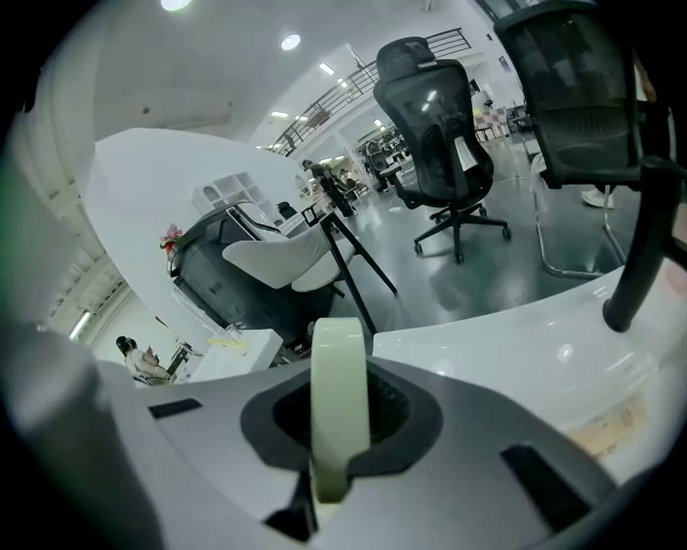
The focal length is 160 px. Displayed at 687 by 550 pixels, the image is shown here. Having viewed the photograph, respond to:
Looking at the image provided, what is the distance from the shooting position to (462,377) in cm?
14.5

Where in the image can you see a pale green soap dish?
(339, 408)

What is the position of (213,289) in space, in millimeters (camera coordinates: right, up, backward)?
(-778, -82, -772)

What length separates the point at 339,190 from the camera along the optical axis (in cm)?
351.5

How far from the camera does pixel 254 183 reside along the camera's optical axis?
2388mm

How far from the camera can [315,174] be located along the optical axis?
10.545 ft

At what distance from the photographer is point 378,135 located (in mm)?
4096

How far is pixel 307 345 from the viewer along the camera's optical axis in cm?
99.0

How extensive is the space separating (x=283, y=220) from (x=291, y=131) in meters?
4.775

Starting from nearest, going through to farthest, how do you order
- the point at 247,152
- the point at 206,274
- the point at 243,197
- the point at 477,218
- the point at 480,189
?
the point at 480,189, the point at 206,274, the point at 477,218, the point at 243,197, the point at 247,152

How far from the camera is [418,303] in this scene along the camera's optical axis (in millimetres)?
855

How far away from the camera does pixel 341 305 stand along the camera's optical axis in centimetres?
124.4

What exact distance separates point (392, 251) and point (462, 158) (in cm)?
93.5

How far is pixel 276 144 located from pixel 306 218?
4.831 meters

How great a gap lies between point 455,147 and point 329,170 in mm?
3366

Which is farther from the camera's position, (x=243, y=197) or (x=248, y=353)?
(x=243, y=197)

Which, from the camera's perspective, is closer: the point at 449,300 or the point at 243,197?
the point at 449,300

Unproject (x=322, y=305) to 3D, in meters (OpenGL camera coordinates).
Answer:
(-0.194, -0.232, -1.208)
